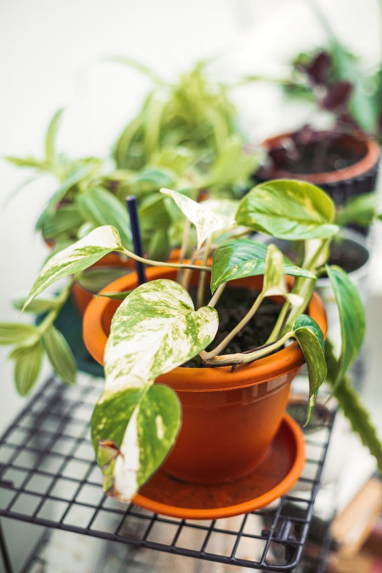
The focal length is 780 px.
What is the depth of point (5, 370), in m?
0.785
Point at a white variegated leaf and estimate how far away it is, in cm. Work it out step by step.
Location: (134, 433)
Opposite edges: (113, 495), (150, 381)
Size in the image = sqrt((150 - 113)**2 + (495 - 381)**2) = 120 px
Physical size ~ 6.9 cm
Distance from the camera = focal length * physical size / size in the image = 780 * 6.9 / 120 = 44.9 cm
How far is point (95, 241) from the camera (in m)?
0.506
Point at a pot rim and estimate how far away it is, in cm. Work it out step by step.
Location: (199, 375)
Opposite edges: (84, 320), (299, 367)
Size in the image = sqrt((299 - 84)**2 + (367 - 320)**2) = 220 px
Physical size ~ 14.6 cm
Distance from the camera = focal length * physical size / size in the image = 780 * 14.6 / 220 = 51.8 cm
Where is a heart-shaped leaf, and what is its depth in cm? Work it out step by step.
Location: (346, 318)
Opposite edges: (336, 388), (341, 268)
Size in the image = sqrt((341 - 336)**2 + (388 - 268)**2) = 120 px
Physical size ~ 8.6 cm
Distance from the camera = focal length * physical size / size in the image = 780 * 8.6 / 120 = 55.9 cm
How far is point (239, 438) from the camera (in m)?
0.559
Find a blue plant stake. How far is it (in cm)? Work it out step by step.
Location: (136, 236)
Opposite edges: (131, 195), (142, 283)
Size in the image = sqrt((142 - 131)**2 + (283 - 195)**2) = 89 px
Physical size ~ 6.6 cm
Distance from the camera = focal length * physical size / size in the image = 780 * 6.6 / 89 = 57.8 cm
